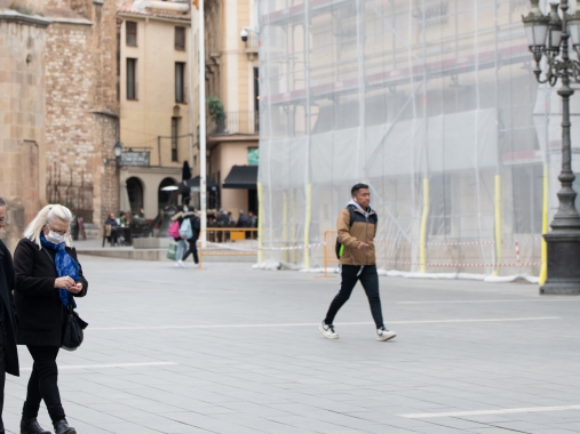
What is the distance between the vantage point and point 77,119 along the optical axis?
62359 millimetres

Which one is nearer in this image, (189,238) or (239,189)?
(189,238)

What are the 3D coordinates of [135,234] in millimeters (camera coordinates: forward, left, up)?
(52494, 6337, -728)

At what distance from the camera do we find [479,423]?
8023 mm

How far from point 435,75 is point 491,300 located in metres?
8.06

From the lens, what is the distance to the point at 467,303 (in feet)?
60.6

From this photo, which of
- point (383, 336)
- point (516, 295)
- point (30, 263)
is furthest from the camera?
point (516, 295)

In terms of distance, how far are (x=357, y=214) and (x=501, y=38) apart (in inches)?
455

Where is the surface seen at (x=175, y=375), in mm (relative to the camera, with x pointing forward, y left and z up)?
(10228, 913, -1266)

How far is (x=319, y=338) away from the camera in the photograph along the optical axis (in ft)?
43.6

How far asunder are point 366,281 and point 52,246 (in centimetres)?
596

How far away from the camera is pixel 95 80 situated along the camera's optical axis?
63.1 meters

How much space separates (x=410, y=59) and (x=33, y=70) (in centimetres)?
1238

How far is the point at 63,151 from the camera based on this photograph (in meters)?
62.3

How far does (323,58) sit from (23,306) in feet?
74.0

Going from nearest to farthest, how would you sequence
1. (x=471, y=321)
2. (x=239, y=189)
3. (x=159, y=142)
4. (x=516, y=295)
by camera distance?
(x=471, y=321) < (x=516, y=295) < (x=239, y=189) < (x=159, y=142)

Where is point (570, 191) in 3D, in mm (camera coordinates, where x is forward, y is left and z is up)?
(19892, -4293, 395)

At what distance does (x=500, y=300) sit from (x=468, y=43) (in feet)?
24.8

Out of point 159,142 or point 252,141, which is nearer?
point 252,141

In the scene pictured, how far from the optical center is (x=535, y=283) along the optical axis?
2275cm

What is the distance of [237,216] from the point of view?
5851cm

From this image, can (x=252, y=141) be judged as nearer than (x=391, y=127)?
No

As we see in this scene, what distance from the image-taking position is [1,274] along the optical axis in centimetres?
697
